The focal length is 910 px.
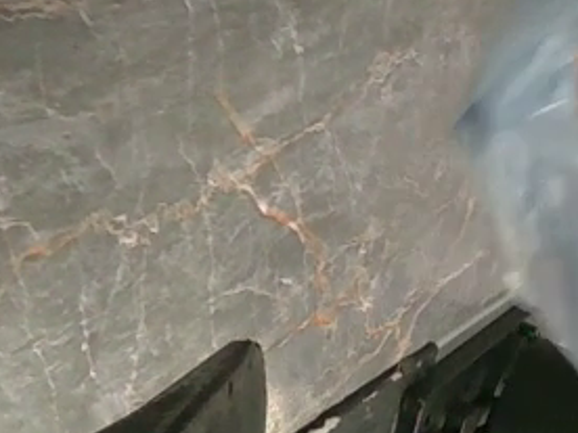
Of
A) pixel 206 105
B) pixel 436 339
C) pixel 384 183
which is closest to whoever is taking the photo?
pixel 206 105

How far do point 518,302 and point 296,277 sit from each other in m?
0.213

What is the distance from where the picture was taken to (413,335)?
354 millimetres

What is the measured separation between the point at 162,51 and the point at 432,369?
9.30 inches

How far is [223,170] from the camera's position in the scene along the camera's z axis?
0.216 metres

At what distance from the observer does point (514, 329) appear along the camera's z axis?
43.3 cm

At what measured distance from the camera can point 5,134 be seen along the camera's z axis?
0.163m

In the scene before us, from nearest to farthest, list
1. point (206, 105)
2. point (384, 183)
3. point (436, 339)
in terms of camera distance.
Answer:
point (206, 105)
point (384, 183)
point (436, 339)

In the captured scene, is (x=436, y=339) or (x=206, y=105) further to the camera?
(x=436, y=339)

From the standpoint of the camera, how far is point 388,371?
0.346 metres

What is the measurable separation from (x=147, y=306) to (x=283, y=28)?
0.234 feet

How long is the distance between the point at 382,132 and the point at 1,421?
5.39 inches

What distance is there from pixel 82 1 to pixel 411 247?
18.0 centimetres

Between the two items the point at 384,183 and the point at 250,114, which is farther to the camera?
the point at 384,183

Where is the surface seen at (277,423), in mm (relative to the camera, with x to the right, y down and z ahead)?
(-3, 64, 282)

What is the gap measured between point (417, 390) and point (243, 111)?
19.3 centimetres

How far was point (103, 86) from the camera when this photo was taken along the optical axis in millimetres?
178

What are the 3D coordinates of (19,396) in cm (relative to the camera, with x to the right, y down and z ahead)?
(-5.2, 3.6, 18.8)

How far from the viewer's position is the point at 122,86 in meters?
0.182

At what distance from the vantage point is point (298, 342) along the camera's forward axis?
0.275m

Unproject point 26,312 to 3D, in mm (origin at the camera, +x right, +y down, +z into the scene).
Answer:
(-49, 19, 182)

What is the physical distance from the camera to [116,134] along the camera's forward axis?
7.27 inches
